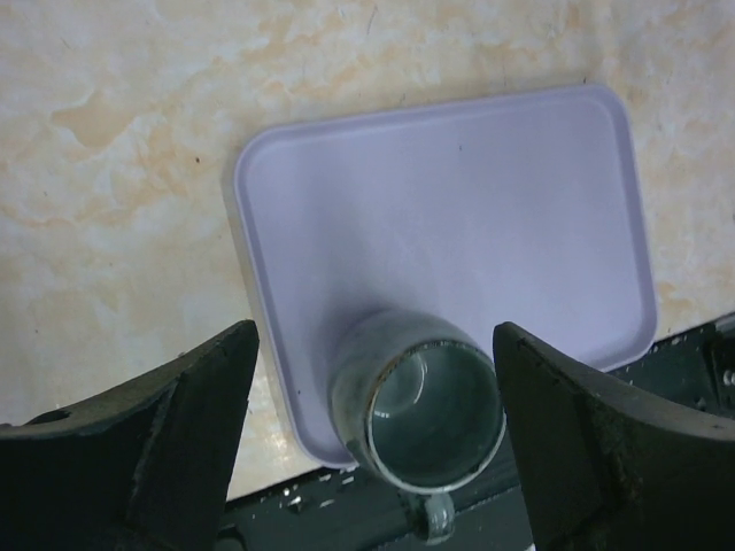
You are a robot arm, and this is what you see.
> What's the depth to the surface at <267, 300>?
11.1 inches.
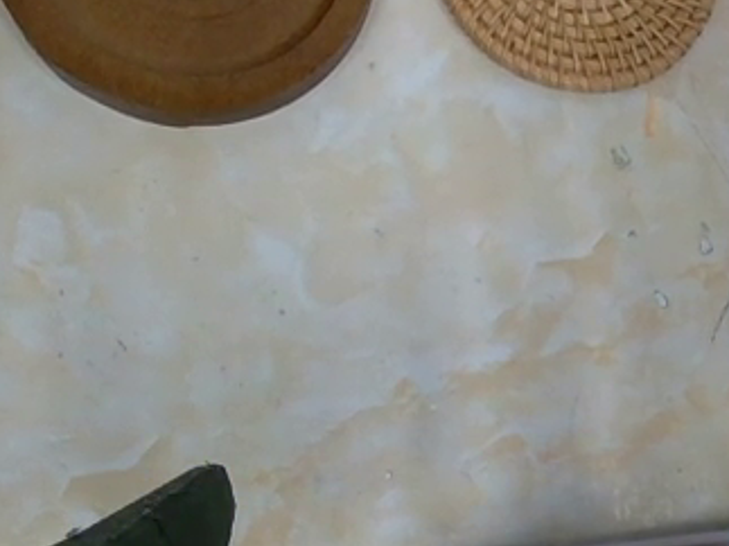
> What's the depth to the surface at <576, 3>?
11.1 inches.
